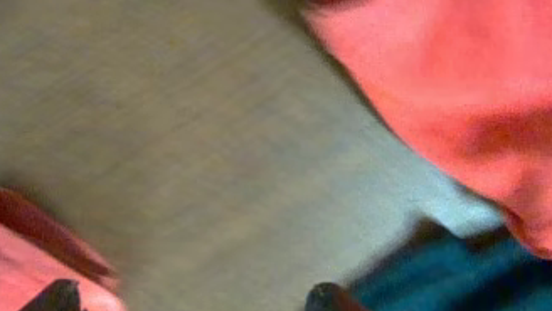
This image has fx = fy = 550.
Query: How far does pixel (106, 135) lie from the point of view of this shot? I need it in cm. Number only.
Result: 20.9
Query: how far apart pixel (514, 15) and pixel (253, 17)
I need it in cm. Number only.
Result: 8.7
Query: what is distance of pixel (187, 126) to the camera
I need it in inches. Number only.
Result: 8.3
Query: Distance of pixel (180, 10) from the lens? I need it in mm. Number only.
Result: 201
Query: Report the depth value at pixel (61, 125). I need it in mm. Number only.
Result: 206
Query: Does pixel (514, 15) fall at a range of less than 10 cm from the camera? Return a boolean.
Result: false
